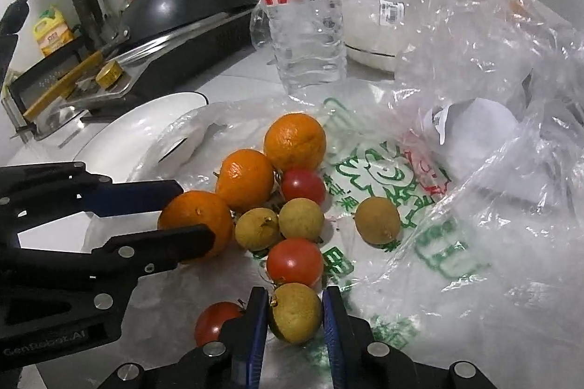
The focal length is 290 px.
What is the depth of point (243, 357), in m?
0.076
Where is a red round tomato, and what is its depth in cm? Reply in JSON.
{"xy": [294, 260], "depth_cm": 13.5}
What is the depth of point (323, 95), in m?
0.208
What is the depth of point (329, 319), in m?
0.100
